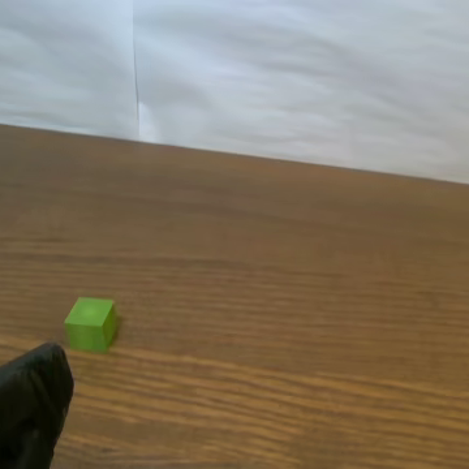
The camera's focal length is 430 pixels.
fingertips to the green cube, forward component along the gripper's axis only? No need to be exact.
159 mm
For the green cube, what's the left/right correction for the gripper? No need to be exact.
Left 133 mm
